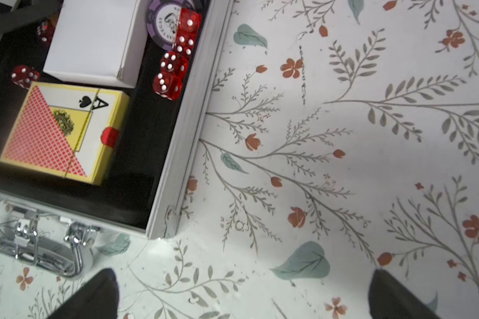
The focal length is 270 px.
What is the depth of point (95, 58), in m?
0.208
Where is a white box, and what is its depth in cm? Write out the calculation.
Location: (100, 37)
Edges: (58, 21), (145, 42)
Size in pixels = √((145 - 58)² + (42 - 21)²) = 89 px
Physical size ≈ 7.6 cm
Distance from the camera = focal length × physical size / size in pixels = 270 × 7.6 / 89 = 23.1 cm
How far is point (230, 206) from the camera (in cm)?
18.5
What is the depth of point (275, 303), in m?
0.161
